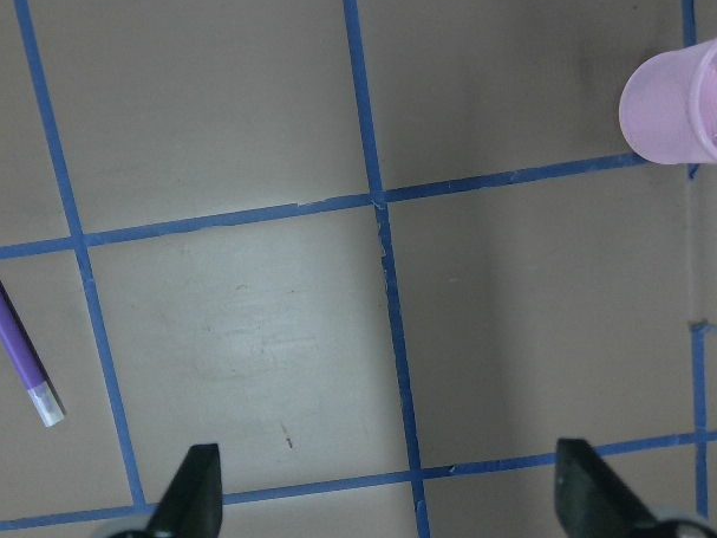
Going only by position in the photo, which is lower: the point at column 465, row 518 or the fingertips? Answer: the point at column 465, row 518
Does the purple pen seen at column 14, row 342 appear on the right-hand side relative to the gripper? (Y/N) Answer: N
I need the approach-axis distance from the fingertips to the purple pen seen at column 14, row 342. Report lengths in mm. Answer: 277 mm
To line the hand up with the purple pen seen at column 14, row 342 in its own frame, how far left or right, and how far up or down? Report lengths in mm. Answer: 280 mm to the left, 44 mm down
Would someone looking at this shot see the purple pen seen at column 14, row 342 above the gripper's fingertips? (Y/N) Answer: Y
